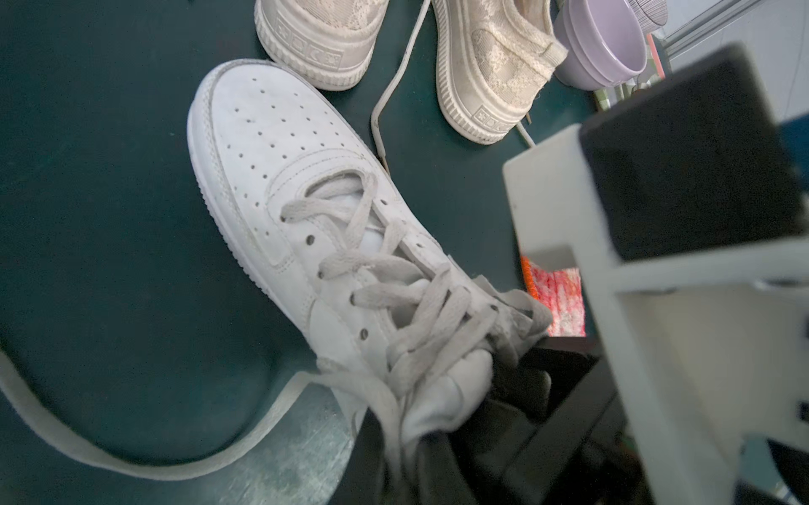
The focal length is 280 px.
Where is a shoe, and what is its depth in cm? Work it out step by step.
Pixel: (316, 35)
Edge pixels: (262, 45), (373, 45)
Apparent span = 373 − 262 = 111 px
Actual span ≈ 7.0 cm
Depth = focal length × actual span ÷ apparent span = 280 × 7.0 ÷ 111 = 17.7 cm
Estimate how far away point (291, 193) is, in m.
0.121
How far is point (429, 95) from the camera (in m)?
0.241
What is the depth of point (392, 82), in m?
0.225
